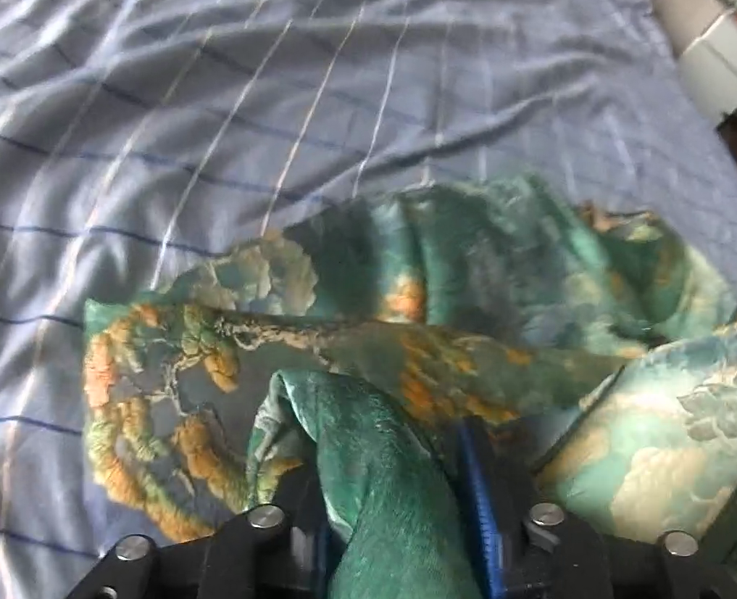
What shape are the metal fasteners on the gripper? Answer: Round, like small discs
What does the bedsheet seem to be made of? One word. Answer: Cotton
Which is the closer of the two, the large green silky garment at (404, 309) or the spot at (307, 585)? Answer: The spot at (307, 585).
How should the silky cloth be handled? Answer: Grip it gently and lift slowly so the thin cloth doesn't snag or tear.
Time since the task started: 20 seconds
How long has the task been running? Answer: The task has been running for 20 seconds.
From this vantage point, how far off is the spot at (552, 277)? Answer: Roughly 27.1 centimetres.
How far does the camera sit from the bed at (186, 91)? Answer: Roughly 24.7 centimetres.
